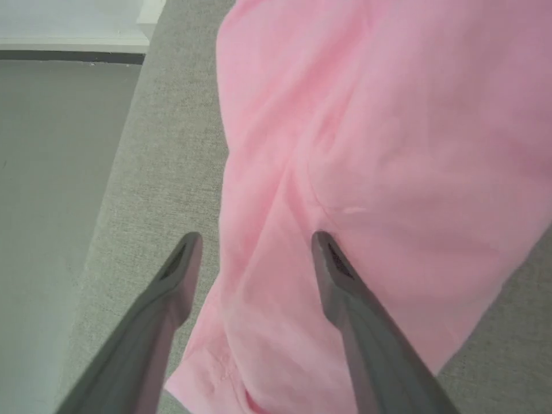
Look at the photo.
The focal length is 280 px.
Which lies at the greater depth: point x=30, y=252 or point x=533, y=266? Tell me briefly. Point x=30, y=252, I'd say.
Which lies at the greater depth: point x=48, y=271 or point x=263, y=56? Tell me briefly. Point x=48, y=271, I'd say.
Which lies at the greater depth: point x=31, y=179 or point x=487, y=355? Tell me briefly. Point x=31, y=179, I'd say.
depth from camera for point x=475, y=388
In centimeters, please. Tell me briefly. About 11.0 cm from the camera.
